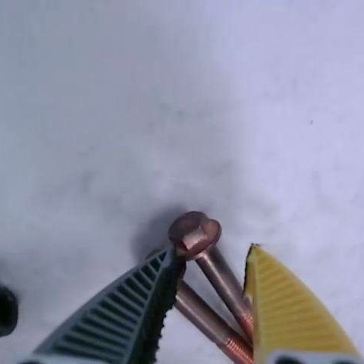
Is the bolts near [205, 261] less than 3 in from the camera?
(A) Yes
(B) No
B
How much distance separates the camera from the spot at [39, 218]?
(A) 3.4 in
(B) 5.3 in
B
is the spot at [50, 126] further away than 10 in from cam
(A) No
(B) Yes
A
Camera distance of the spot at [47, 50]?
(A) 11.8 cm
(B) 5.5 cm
A
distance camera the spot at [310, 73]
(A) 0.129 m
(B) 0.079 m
A
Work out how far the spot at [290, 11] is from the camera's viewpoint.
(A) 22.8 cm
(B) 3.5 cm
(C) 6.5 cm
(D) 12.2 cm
D
